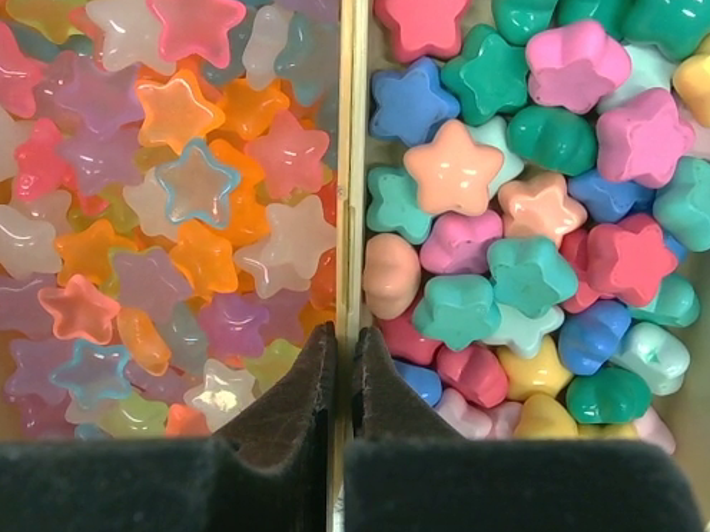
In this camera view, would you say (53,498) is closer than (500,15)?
Yes

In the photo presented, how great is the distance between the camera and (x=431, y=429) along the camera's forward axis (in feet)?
0.27

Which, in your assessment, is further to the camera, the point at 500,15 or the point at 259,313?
the point at 259,313

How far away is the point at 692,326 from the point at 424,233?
3.19 inches

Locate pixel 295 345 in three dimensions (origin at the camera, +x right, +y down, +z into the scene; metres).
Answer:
(-0.016, 0.022, 0.156)

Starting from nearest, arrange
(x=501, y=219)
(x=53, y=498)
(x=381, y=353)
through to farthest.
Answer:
(x=53, y=498) < (x=381, y=353) < (x=501, y=219)

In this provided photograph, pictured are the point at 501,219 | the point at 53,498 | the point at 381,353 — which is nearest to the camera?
the point at 53,498

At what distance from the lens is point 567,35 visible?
0.12 metres

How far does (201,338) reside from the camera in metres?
0.16

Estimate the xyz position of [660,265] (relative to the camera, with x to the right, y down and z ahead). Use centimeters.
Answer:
(7.7, 0.0, 13.8)

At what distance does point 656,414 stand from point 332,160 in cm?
12.3

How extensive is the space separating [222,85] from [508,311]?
93 mm

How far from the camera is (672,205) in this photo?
0.439 feet

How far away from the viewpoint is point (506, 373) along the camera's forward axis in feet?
0.53

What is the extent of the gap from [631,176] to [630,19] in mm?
36

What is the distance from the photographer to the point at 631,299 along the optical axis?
142 mm

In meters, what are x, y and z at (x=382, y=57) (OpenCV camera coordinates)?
(0.007, -0.053, 0.143)

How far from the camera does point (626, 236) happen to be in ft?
0.45

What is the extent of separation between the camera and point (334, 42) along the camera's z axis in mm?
126

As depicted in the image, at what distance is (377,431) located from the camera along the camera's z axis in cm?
8.3

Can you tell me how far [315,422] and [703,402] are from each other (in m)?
0.12

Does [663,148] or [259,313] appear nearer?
[663,148]
